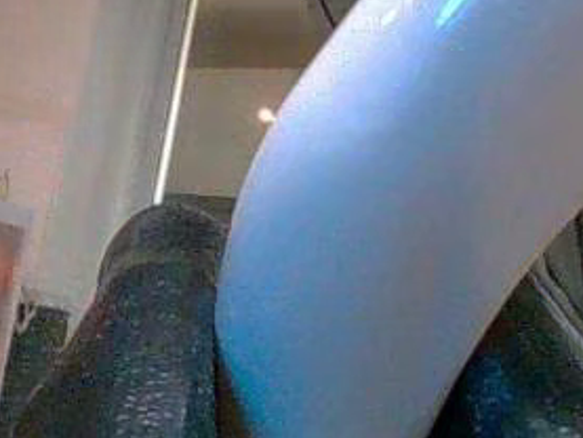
Measured from the camera, point (377, 95) is 5.8 cm away.
The distance from the camera to point (310, 409) is 6.6 cm.
The camera's distance to point (350, 327) comes out to 6.6 cm.
